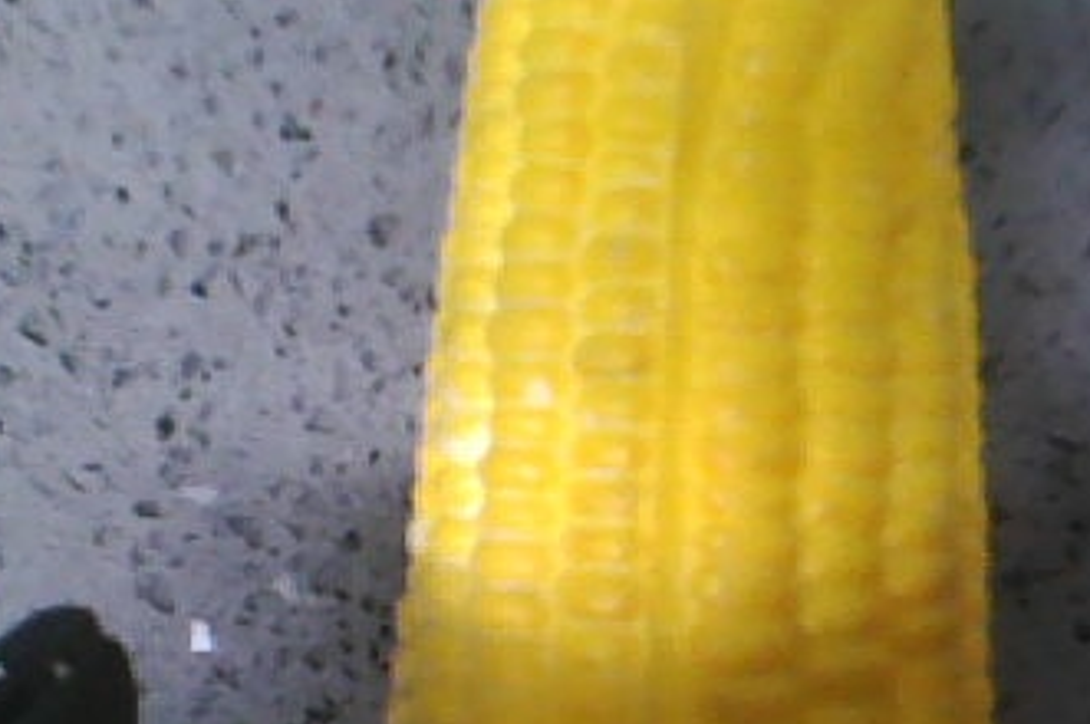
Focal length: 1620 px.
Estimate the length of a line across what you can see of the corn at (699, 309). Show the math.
True size ≈ 4.5 cm
Edge pixels: (439, 309), (973, 309)
Size in pixels = 973 - 439 = 534 px
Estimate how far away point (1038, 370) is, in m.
0.170
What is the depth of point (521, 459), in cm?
12.6
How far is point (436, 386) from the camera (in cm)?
13.6
